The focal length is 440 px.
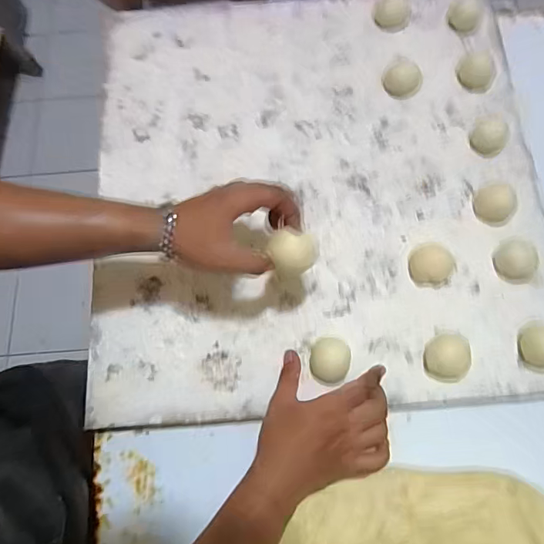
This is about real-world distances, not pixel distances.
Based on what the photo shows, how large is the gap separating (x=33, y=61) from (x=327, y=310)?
5.866 ft

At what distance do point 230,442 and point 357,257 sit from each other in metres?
0.266

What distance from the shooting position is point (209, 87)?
2.000ft

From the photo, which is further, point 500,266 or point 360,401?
point 500,266

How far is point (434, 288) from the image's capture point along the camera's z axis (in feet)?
1.728

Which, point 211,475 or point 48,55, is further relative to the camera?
point 48,55

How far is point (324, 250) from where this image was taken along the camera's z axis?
1.779 ft

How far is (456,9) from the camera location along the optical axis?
1.944 feet

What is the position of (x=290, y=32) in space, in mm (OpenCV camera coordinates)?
(27, -354, 610)

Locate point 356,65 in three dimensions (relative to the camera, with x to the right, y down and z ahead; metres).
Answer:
(0.123, -0.300, 0.597)

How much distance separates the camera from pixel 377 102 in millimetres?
581

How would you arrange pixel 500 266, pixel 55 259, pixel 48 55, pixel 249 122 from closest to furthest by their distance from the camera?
pixel 55 259 < pixel 500 266 < pixel 249 122 < pixel 48 55

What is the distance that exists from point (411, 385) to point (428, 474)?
95 millimetres

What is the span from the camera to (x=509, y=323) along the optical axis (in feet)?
1.674

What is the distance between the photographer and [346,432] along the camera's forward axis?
43.2 centimetres

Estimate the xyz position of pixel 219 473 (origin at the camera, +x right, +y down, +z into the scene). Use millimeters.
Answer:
(-59, 229, 532)

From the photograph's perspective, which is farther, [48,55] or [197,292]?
[48,55]

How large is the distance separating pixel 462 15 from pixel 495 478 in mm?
607

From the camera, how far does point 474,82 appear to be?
1.880ft

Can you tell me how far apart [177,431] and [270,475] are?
0.553 feet

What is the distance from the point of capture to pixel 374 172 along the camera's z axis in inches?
22.15

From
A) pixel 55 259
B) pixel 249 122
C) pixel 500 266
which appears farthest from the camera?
pixel 249 122

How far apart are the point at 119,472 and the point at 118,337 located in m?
0.155
